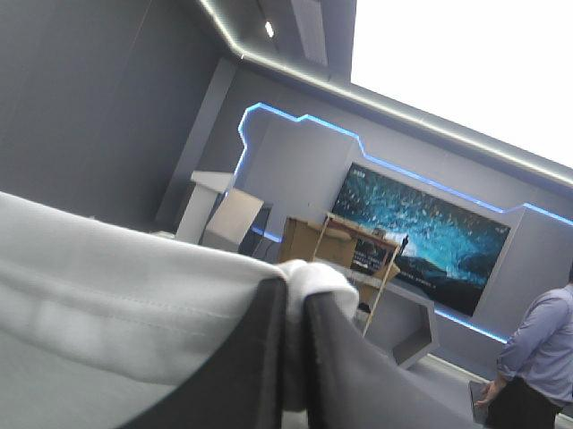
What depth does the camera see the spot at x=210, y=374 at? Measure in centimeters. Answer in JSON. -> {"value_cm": 7.5}
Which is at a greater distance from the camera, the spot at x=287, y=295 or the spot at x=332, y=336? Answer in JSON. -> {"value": "spot at x=287, y=295"}
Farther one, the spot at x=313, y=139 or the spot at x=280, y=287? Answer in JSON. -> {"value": "spot at x=313, y=139"}
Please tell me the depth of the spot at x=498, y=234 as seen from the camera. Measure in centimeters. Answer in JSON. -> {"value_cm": 399.7}
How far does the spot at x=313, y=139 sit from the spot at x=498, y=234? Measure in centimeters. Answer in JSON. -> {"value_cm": 191.1}
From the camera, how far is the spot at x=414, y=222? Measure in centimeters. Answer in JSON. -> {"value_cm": 417.9}
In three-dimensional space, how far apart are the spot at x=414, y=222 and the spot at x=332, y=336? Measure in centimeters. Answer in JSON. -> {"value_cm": 427.5}
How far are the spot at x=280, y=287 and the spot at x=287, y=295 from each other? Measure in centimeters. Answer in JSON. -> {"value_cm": 0.3}
